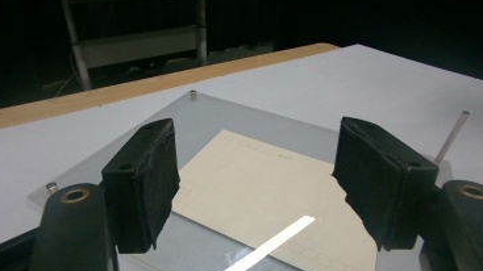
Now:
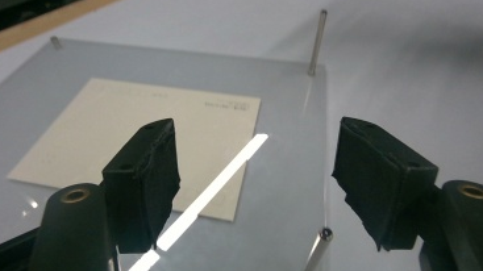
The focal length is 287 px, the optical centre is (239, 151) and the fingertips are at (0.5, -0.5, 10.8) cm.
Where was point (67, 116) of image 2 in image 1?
[201, 158]
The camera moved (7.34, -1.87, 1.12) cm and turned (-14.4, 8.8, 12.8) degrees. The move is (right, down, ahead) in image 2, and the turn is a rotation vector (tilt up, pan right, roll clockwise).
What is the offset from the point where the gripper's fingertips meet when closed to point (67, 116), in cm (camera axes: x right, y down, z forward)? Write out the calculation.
Match in image 1: (201, 158)
Lens distortion: small
Corrected for the turn = (201, 158) rotated by (14.4, -8.8, -12.8) degrees = (148, 98)
Disparity in x = 148 − 67 = 81 px
Pixels from centre = 148 − 239 = -91 px
Depth = (focal length × move right − pixels from centre × move ahead) ÷ disparity = (287 × 7.34 − (-91) × 1.12) ÷ 81 = (2106.58 − (-101.92)) ÷ 81 = 2208.5 ÷ 81 = 27.3 cm
Right of the camera ≈ -16.5 cm
Down from the camera ≈ -3.4 cm
From the fingertips = (right, down, depth) − fingertips = (-16.5, -3.4, 27.3) − (0.5, -0.5, 10.8) = (-17.0, -2.9, 16.5) cm
Is that point where the fingertips would close? no
